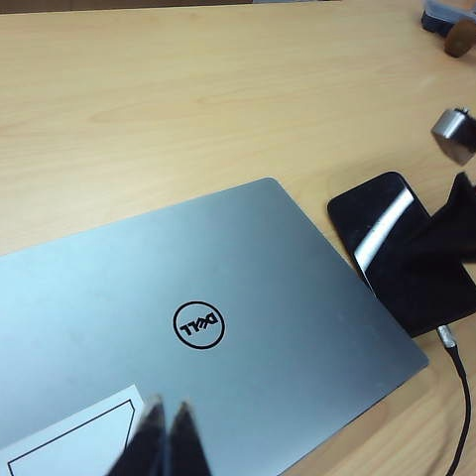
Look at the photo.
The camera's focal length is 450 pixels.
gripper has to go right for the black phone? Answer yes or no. Yes
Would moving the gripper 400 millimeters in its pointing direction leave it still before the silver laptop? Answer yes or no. No
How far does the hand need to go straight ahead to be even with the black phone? 314 millimeters
